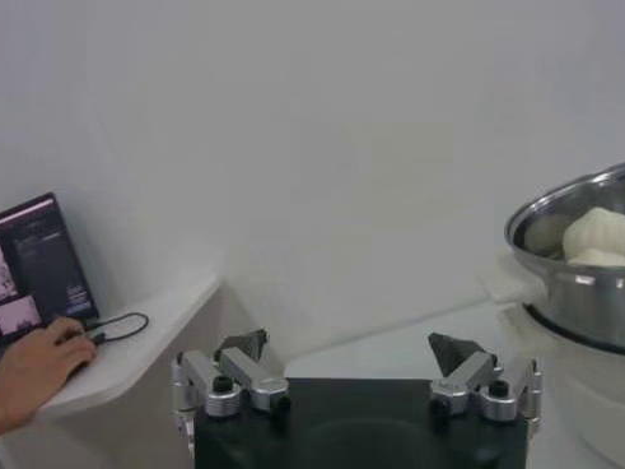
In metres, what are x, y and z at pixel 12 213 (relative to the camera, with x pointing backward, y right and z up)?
(-0.805, -0.561, 0.039)

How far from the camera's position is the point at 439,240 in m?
0.722

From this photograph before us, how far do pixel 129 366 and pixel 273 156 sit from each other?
395 mm

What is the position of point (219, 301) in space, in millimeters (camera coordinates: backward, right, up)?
(-820, -179, -129)

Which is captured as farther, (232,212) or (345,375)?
(232,212)

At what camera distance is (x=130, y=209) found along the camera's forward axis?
799mm

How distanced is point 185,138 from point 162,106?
6.6cm

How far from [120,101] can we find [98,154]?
0.108 metres

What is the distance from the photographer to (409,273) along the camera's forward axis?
2.450 feet

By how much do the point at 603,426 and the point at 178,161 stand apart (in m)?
0.708

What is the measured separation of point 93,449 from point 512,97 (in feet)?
3.685

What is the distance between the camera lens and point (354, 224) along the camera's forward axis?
73.9cm

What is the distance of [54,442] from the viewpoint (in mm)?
983

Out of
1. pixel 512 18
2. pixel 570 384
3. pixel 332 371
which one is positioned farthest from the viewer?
pixel 332 371

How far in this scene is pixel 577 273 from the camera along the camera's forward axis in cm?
31.0

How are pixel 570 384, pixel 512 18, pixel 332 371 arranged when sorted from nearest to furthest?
pixel 570 384 → pixel 512 18 → pixel 332 371

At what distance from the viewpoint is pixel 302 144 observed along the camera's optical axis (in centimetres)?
71.8

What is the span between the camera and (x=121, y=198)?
0.796 metres

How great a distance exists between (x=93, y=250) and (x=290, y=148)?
0.443 meters

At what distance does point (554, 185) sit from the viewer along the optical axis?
0.665 metres

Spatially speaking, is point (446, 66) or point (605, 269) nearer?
point (605, 269)

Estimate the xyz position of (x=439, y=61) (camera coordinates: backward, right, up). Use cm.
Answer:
(-64.8, 20.1, 27.1)

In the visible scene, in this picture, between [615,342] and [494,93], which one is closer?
[615,342]
